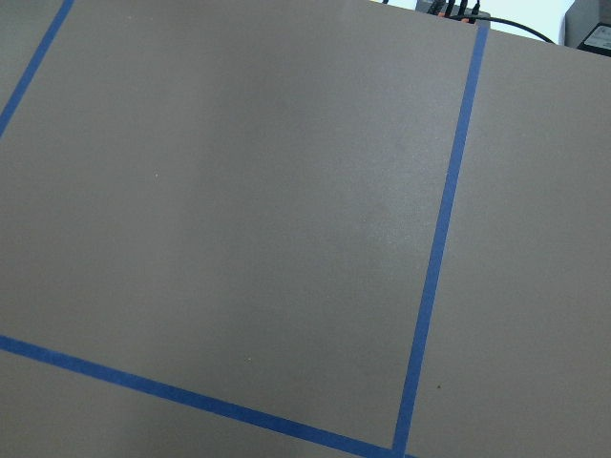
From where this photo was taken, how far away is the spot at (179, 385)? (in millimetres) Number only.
332

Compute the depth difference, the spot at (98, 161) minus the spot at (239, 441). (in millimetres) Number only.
63

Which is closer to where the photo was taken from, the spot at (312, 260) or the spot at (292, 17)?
spot at (312, 260)

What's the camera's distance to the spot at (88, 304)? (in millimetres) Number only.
348

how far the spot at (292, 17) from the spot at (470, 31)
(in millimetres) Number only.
176

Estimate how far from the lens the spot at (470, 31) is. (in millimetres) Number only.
435

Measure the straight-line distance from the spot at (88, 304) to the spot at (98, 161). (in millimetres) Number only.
125

